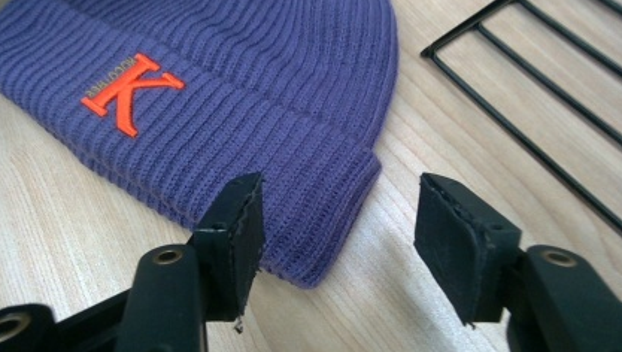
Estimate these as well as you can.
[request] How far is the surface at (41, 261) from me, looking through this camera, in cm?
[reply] 15.3 cm.
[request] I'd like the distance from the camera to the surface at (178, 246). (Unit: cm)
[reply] 7.1 cm.
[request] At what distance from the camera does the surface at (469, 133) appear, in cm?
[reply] 15.6 cm.
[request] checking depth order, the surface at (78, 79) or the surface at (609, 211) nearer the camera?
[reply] The surface at (609, 211).
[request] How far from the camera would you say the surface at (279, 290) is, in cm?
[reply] 13.9 cm.
